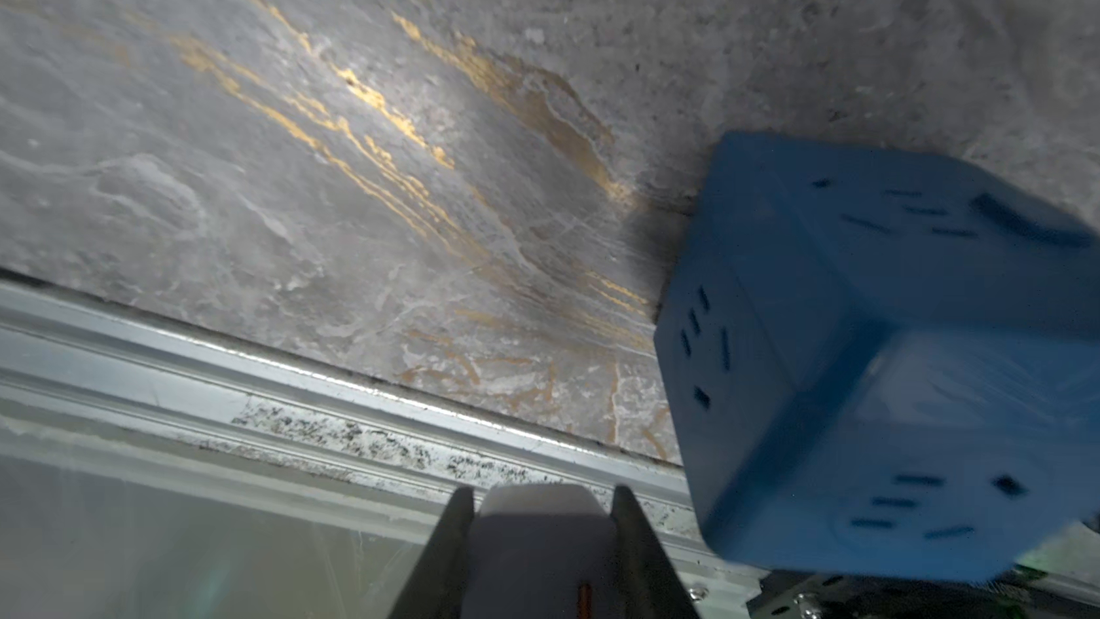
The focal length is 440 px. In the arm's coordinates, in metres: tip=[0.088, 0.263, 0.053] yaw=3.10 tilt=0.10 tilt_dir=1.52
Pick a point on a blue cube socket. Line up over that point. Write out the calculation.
Blue cube socket: pixel (922, 354)
Spot straight below the gripper: (551, 515)
Offset right in the image ≈ 0.046 m
Offset up in the image ≈ 0.056 m
Image right, in the arm's axes = (cos(yaw), sin(yaw)) = (cos(3.10), sin(3.10)) = (-0.999, 0.042)
Image up, in the arm's axes = (-sin(yaw), cos(yaw)) = (-0.042, -0.999)
Move = offset right × image right + offset up × image up = 0.046 × (-0.999, 0.042) + 0.056 × (-0.042, -0.999) = (-0.048, -0.054) m
New position = tip + move = (0.088, 0.263) + (-0.048, -0.054) = (0.040, 0.209) m
Length of the move = √((-0.048)² + (-0.054)²) = 0.072 m
Lined up before moving (within 0.02 m)? 0.072 ≥ 0.02, so no
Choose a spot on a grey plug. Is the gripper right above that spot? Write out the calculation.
Grey plug: pixel (539, 559)
Spot straight below the gripper: (551, 515)
Offset right in the image ≈ -0.002 m
Offset up in the image ≈ 0.012 m (measured parallel to the ground, though from here the point appears below the landing spot)
Image right, in the arm's axes = (cos(yaw), sin(yaw)) = (cos(3.10), sin(3.10)) = (-0.999, 0.042)
Image up, in the arm's axes = (-sin(yaw), cos(yaw)) = (-0.042, -0.999)
Move = offset right × image right + offset up × image up = -0.002 × (-0.999, 0.042) + 0.012 × (-0.042, -0.999) = (0.001, -0.012) m
New position = tip + move = (0.088, 0.263) + (0.001, -0.012) = (0.089, 0.251) m
Length of the move = √(0.001² + (-0.012)²) = 0.012 m
Lined up (within 0.02 m)? 0.012 < 0.02, so yes
